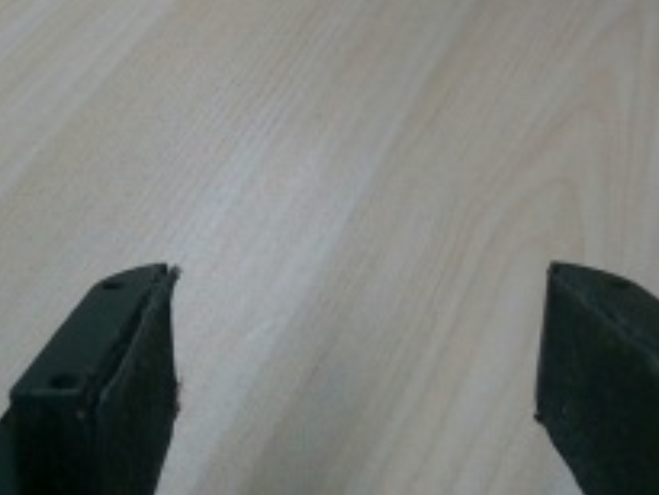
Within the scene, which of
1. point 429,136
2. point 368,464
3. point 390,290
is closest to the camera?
point 368,464

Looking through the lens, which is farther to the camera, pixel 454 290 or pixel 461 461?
pixel 454 290

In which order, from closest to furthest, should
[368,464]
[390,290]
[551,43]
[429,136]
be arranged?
[368,464] < [390,290] < [429,136] < [551,43]

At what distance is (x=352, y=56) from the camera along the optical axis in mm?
209

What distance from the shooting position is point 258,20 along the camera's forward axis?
21.3 centimetres

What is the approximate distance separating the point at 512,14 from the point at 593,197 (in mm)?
69

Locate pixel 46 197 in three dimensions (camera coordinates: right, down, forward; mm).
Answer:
(-73, -13, 177)

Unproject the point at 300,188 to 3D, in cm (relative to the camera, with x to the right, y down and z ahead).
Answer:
(-0.8, -1.6, 18.6)

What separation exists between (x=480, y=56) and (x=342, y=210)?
71 mm

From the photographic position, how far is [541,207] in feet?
0.625

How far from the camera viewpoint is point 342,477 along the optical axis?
5.95 inches

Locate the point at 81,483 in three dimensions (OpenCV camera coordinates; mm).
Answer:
(-25, 24, 69)

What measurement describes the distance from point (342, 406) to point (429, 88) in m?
0.099

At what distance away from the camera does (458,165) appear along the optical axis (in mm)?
194

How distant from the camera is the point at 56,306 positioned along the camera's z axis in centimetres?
16.3

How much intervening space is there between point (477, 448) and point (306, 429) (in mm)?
39

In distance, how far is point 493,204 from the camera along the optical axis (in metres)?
0.189

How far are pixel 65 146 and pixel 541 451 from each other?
0.142 meters

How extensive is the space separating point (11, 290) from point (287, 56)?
0.102m

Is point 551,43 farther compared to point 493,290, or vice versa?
point 551,43

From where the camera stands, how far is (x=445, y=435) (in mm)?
158

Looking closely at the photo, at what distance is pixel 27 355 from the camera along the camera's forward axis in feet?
0.514

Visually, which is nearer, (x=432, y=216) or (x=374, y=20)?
(x=432, y=216)
